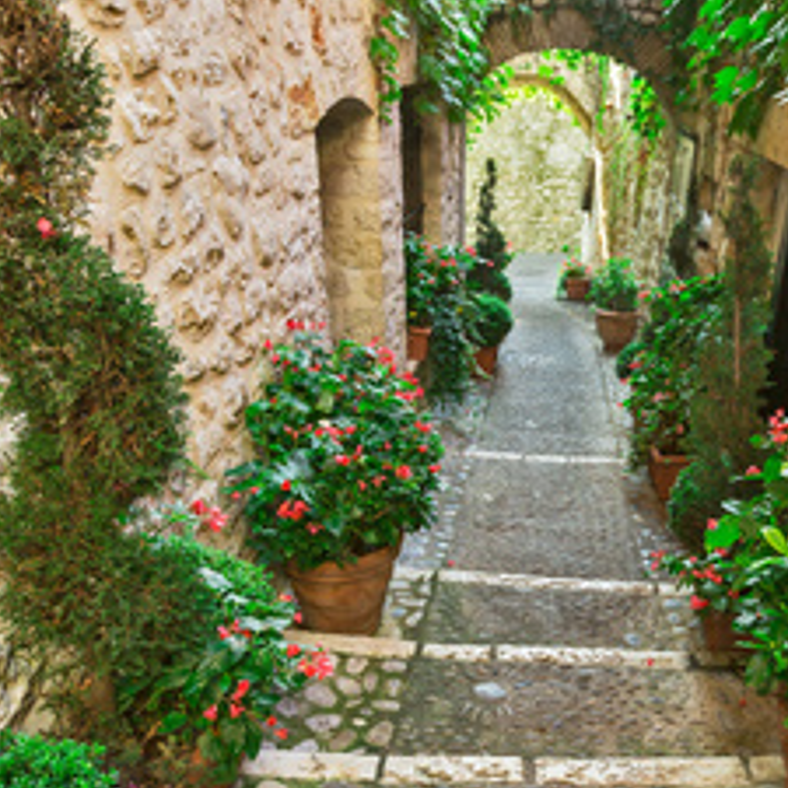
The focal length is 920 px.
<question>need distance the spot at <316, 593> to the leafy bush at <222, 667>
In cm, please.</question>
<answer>110 cm.</answer>
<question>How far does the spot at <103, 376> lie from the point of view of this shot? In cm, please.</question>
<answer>181 cm.</answer>
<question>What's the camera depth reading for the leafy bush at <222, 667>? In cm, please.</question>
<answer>195 cm.</answer>
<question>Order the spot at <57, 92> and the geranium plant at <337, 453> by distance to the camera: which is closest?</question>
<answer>The spot at <57, 92>.</answer>
